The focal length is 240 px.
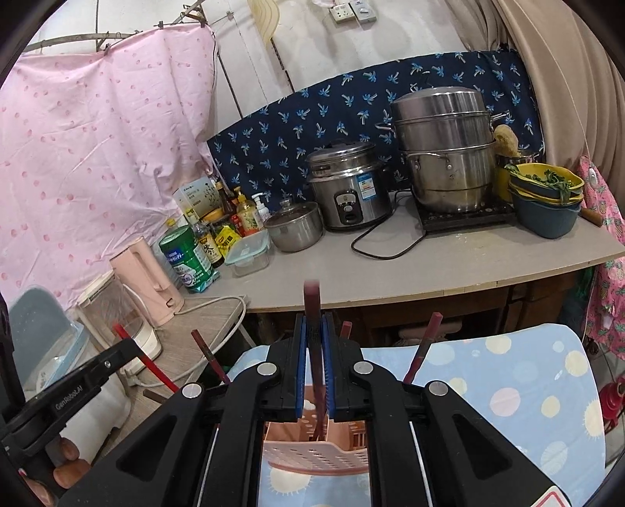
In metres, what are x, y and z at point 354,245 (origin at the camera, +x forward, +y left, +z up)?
(0.677, -0.114, 0.046)

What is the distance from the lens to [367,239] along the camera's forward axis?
2.261ft

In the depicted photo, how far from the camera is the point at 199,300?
0.637m

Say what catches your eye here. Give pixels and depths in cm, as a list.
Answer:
- dark brown chopstick [312,300]: 10.6 cm
- holder [312,464]: 20.9 cm

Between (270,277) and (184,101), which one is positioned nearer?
(270,277)

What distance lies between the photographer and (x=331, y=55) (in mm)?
745

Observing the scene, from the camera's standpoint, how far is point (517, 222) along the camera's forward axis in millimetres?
490

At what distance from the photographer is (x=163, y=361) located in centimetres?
44.0

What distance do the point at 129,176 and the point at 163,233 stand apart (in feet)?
0.868

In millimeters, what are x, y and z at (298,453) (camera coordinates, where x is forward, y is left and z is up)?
(183, 16, -188)

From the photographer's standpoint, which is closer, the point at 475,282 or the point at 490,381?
the point at 490,381

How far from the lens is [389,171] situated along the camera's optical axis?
89.1 centimetres

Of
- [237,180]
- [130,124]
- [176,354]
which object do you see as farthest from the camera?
[237,180]

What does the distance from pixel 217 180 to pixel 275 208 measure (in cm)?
33.0

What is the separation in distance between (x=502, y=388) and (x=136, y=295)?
2.590 ft

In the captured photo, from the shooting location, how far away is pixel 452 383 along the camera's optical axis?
0.282 meters

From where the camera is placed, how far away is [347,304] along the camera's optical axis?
1.607ft

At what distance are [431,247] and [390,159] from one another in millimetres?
485
